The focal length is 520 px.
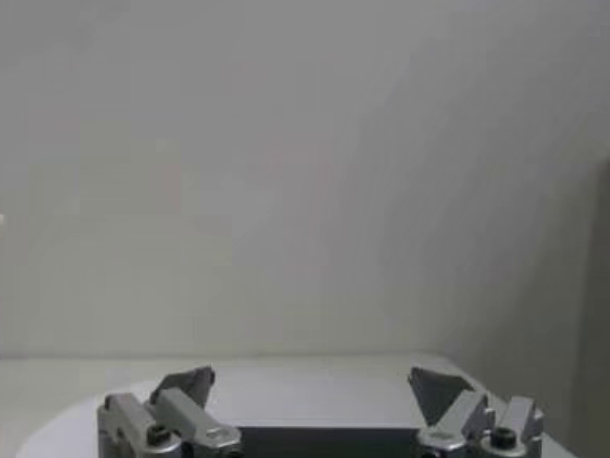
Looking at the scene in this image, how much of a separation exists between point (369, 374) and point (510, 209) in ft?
1.070

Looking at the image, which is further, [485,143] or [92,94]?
[485,143]

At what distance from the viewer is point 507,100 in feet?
2.435

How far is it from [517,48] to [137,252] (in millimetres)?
588

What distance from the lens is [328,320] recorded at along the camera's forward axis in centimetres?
72.1

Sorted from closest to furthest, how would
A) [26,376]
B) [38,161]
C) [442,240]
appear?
1. [26,376]
2. [38,161]
3. [442,240]

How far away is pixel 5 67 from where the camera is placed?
2.119ft

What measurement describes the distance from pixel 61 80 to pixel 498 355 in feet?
2.327

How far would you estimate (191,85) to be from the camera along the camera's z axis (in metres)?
0.677

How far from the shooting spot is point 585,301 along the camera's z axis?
0.783 m

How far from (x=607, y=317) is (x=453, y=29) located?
1.581 feet

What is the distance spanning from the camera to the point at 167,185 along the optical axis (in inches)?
26.82

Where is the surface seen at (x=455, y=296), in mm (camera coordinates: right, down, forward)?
(215, 97, 749)

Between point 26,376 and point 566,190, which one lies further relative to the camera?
point 566,190

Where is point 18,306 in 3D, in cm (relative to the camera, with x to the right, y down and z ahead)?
(-37.7, 10.1, 66.5)

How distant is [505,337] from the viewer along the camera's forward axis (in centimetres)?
76.6

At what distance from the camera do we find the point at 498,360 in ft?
2.512

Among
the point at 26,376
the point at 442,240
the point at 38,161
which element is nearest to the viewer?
the point at 26,376

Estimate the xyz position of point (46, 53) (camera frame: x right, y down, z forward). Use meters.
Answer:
(-0.325, -0.220, 0.651)

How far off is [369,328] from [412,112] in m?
0.304

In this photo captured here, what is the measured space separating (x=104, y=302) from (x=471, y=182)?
53.0 cm

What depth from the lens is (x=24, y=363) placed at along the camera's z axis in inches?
25.41
